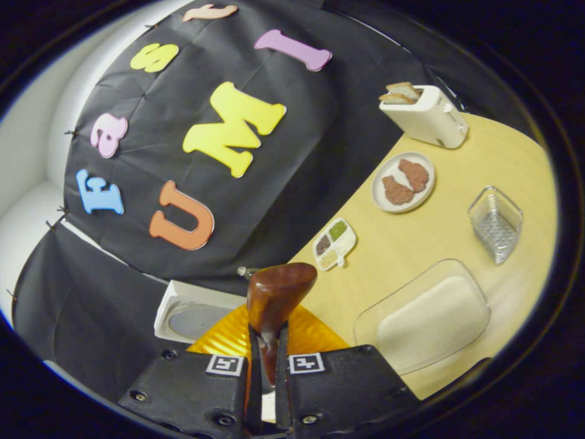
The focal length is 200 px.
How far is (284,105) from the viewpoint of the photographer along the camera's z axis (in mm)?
600

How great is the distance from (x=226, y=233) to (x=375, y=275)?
0.624 metres

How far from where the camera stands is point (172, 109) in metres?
0.548

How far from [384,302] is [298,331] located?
36.1 cm

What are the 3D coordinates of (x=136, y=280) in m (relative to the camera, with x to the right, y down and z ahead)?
(-0.744, 0.340, 0.677)

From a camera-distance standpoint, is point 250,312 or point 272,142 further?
point 272,142

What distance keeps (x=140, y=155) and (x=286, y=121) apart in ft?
2.053

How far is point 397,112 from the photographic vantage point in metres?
0.377

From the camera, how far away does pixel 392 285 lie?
0.371 meters

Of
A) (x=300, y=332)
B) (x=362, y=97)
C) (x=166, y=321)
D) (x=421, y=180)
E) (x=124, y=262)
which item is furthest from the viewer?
(x=124, y=262)

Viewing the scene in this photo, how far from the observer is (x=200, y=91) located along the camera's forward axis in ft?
1.760

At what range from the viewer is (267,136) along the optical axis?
2.175 ft

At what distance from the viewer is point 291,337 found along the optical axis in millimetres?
87

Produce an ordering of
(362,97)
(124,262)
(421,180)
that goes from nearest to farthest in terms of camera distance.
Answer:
(421,180) < (362,97) < (124,262)

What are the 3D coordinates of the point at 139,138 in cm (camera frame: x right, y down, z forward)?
(-62.3, -40.0, 56.4)

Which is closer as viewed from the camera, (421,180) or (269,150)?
(421,180)

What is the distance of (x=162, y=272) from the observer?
0.744 m

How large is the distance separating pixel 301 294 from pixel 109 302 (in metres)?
1.209

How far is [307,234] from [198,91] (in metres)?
0.831

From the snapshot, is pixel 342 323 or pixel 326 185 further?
pixel 326 185

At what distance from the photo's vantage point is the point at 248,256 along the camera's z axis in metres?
0.868

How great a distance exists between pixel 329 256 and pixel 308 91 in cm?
65.9

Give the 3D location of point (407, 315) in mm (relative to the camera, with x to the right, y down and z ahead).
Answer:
(238, 207, 291)
